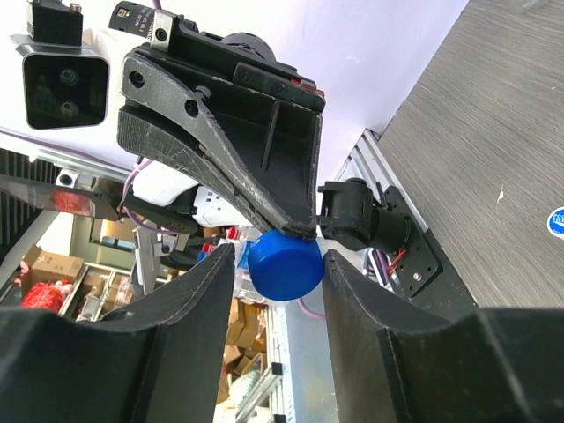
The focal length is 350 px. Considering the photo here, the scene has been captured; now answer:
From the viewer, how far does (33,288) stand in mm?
3493

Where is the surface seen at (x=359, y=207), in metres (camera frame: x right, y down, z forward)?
(0.103, -0.005, 0.465)

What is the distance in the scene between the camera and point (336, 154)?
79.5cm

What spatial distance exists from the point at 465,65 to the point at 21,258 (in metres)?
4.254

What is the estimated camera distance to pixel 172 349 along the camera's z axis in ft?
0.210

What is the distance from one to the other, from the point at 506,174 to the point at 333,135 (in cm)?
41.6

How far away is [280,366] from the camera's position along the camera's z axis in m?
0.810

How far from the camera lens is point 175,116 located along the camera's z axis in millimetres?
165

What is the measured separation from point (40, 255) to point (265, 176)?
4374 millimetres

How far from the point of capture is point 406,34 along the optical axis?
2.113ft

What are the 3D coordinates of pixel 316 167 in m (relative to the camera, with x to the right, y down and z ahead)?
(0.015, -0.020, 0.158)

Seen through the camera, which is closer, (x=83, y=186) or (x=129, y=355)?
(x=129, y=355)

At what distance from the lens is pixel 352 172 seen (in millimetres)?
763

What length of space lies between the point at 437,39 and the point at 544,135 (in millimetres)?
361

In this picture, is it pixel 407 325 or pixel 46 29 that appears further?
pixel 46 29

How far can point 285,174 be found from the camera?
0.153 meters

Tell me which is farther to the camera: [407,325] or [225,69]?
[225,69]

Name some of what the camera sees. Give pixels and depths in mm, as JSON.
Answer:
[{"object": "dark blue bottle cap", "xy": [284, 264], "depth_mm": 131}]
